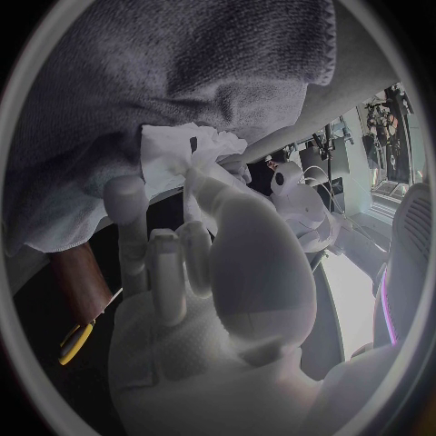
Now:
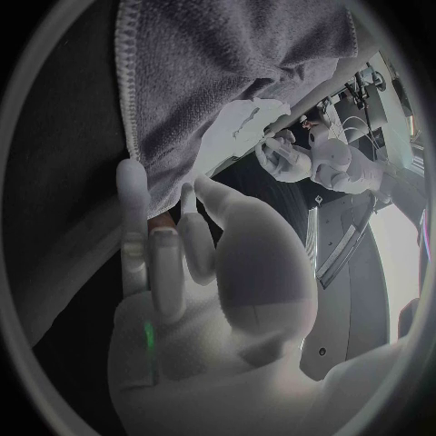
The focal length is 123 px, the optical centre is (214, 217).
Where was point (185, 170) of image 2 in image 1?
[86, 215]
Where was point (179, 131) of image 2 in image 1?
moved
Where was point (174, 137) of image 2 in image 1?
moved
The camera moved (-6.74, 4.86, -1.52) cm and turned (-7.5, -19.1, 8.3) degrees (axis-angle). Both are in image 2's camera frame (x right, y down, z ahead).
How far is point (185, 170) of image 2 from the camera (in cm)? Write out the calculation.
Match in image 1: (86, 215)
Lens distortion: too large to triangulate
Depth by eye ≈ 14.6 cm
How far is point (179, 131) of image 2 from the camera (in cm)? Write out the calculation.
Match in image 1: it moved, so can't triangulate
Depth by eye ≈ 6.0 cm
